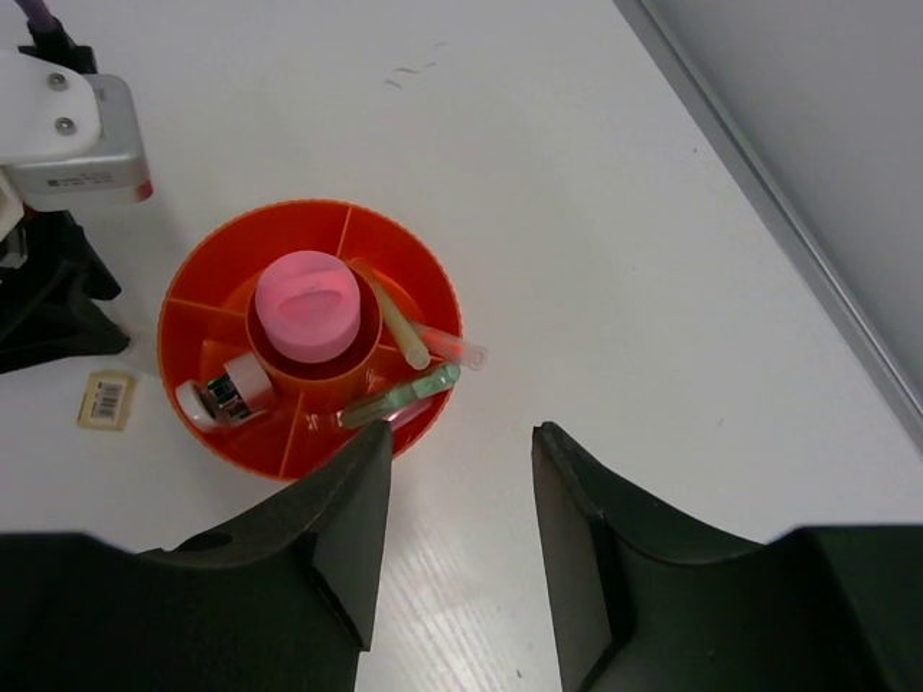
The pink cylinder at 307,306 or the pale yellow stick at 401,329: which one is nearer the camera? The pink cylinder sits closer.
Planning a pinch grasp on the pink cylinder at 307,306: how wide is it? Around 41 millimeters, I'd say.
